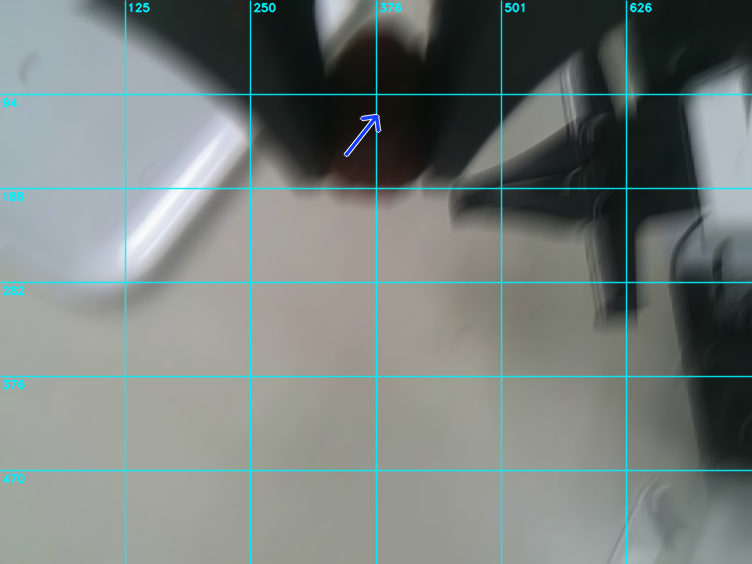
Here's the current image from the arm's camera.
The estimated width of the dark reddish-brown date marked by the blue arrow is 2 cm.
